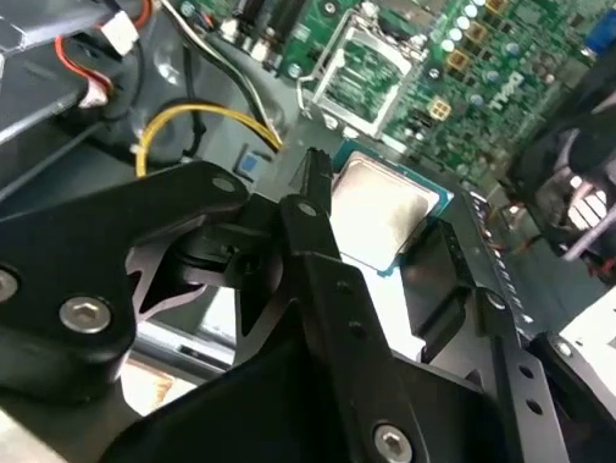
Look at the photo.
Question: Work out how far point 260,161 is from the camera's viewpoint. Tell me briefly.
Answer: The photo places point 260,161 at a depth of 354mm.

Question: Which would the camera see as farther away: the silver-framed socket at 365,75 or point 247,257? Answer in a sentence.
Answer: In terms of distance to the camera, between the silver-framed socket at 365,75 and point 247,257 the larger belongs to the silver-framed socket at 365,75.

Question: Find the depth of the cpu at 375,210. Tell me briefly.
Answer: The cpu at 375,210 sits 150mm from the camera.

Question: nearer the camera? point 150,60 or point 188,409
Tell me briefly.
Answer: Depth-wise, of point 150,60 and point 188,409, the nearer is point 188,409.

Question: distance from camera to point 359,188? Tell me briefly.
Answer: In this image, the depth of point 359,188 is roughly 146mm.

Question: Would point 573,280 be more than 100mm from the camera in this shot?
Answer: Yes.

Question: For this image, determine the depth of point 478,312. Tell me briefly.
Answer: Point 478,312 sits 114mm from the camera.

